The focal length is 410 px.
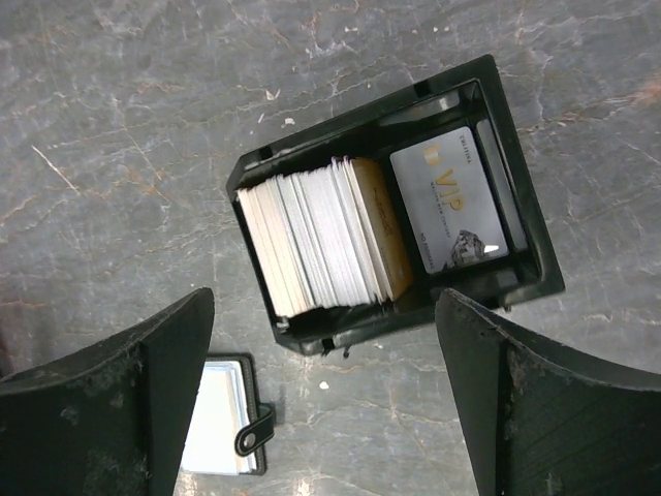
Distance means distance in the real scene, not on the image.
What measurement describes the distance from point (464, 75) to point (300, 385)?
24.8 centimetres

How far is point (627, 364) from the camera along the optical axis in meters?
0.257

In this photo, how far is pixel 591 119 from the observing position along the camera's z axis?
0.249 meters

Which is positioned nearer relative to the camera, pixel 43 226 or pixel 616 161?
pixel 616 161

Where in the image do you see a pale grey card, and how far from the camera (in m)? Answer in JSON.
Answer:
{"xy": [449, 202], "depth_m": 0.272}

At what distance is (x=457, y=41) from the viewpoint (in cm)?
26.5

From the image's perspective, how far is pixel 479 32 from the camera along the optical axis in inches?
10.27

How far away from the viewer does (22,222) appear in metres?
0.386

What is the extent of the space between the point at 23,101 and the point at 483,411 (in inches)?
17.91

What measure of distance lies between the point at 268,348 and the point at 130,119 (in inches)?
8.84

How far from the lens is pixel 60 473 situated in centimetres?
6.6

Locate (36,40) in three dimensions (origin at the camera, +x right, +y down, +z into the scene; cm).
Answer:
(-26.2, -18.7, 35.9)

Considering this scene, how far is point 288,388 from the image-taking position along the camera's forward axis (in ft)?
1.067

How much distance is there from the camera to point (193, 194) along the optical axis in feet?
1.086

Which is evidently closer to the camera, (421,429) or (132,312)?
(421,429)

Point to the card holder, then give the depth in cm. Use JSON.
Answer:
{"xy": [413, 315], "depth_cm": 21.2}

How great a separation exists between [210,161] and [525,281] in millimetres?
244

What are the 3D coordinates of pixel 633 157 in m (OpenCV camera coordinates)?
(0.187, -0.056, 0.245)

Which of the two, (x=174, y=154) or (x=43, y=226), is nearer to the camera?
(x=174, y=154)
